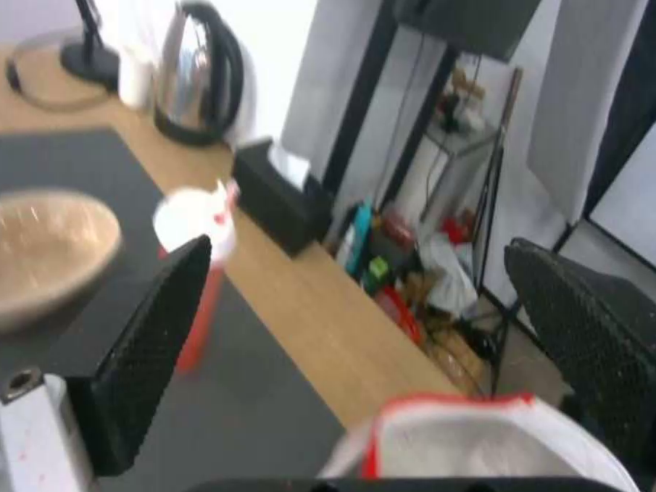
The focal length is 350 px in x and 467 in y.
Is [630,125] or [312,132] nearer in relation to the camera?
[312,132]

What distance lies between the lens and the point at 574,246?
7.964ft

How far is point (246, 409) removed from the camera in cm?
50.3

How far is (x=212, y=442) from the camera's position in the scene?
458 millimetres

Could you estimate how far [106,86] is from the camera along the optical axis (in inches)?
34.21

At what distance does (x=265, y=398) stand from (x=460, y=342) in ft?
5.928

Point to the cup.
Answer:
[209,298]

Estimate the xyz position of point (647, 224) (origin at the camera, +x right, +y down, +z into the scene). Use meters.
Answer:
(1.929, -0.098, 2.101)

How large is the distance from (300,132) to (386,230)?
50.6cm

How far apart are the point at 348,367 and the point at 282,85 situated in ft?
1.612

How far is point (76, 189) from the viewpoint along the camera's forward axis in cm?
62.5

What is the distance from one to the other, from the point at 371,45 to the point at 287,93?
206 millimetres

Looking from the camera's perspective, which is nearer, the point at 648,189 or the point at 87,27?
the point at 87,27

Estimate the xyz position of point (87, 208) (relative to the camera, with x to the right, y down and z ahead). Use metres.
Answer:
(-0.359, -0.042, 0.520)

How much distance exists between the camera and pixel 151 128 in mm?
841

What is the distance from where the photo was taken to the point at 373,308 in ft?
2.538

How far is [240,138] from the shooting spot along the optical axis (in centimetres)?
91.3

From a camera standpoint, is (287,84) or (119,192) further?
(287,84)
